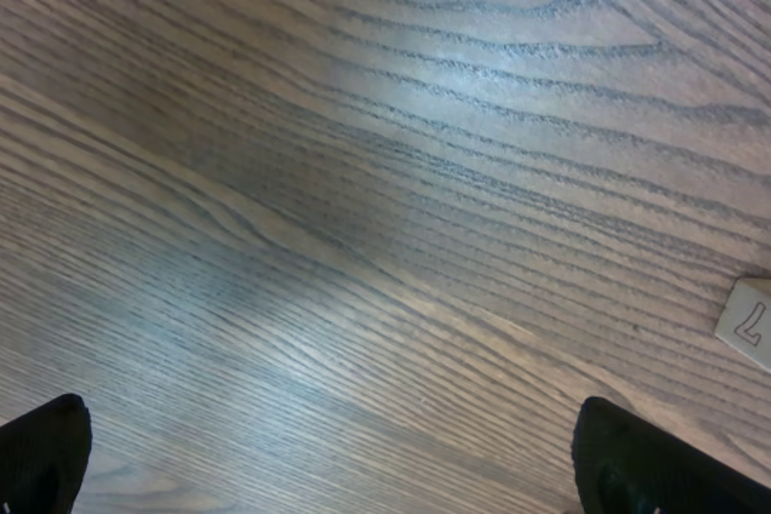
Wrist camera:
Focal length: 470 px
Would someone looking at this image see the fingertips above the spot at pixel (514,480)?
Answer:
yes
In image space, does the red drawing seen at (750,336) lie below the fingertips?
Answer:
no
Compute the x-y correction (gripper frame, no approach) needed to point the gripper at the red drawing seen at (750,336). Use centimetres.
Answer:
right by 18 cm / down by 4 cm
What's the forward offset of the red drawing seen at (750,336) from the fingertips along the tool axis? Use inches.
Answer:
3 in
